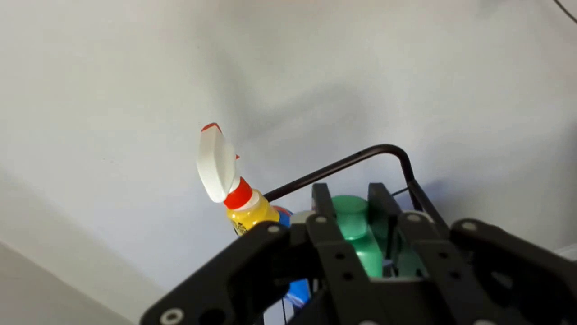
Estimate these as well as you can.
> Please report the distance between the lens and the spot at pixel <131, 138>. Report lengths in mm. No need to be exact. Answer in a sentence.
Its depth is about 759 mm.
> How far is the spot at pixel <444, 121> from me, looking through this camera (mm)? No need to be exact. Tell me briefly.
Close to 861 mm.
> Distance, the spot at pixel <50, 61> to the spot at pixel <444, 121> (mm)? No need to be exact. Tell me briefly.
approx 898 mm
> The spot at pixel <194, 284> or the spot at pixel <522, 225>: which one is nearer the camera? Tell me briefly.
Looks like the spot at pixel <194, 284>.
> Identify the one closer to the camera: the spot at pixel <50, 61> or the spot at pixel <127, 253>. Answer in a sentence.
It looks like the spot at pixel <50, 61> is nearer.
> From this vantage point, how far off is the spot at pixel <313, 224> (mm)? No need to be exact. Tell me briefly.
125 mm or so.
